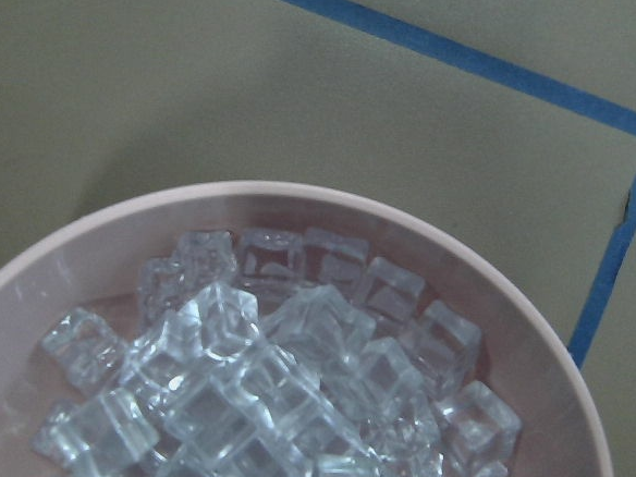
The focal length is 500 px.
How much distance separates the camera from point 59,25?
0.702 ft

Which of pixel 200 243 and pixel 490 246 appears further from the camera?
pixel 490 246

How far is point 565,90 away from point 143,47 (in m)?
0.188

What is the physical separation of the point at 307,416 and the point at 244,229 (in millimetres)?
69

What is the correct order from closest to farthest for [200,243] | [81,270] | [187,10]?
1. [81,270]
2. [200,243]
3. [187,10]

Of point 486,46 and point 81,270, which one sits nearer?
point 81,270

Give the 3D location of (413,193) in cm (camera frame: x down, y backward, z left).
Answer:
(-2.0, -22.8, -4.3)

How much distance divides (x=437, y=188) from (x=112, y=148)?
0.145 metres

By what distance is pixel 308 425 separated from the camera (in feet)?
0.571

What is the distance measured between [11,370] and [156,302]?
0.050 metres

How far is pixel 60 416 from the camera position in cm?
17.0

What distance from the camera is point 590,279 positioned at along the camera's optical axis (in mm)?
236

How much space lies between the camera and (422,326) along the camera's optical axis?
0.177m

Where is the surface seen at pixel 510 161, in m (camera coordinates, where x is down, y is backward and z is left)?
(-0.035, -0.229, -0.087)

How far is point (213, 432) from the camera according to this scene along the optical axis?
0.170 metres

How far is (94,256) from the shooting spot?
14.9cm

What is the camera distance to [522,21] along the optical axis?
0.225 m

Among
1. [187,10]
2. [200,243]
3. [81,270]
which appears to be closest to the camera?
[81,270]

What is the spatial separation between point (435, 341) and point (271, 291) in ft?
0.198

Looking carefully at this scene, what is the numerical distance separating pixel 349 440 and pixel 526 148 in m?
0.149

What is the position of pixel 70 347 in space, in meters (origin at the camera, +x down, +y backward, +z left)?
(0.038, -0.173, 0.086)

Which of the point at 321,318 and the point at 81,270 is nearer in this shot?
the point at 81,270

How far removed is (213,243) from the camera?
17.6 cm
